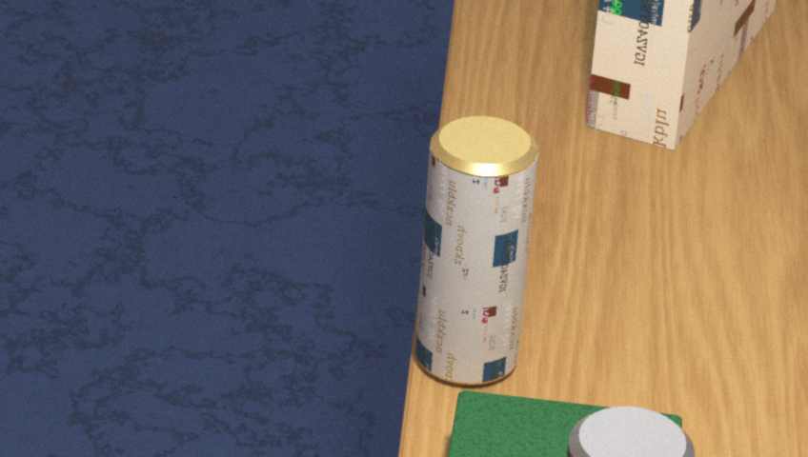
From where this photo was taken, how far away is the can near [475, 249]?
around 1.31m
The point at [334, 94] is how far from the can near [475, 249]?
around 1.57m
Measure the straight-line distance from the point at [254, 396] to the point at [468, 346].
around 1.09m
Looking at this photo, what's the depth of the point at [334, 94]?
around 2.87m
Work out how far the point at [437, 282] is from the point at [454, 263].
around 0.02m
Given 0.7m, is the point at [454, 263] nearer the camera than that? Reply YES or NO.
NO
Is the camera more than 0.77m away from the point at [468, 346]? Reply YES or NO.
YES
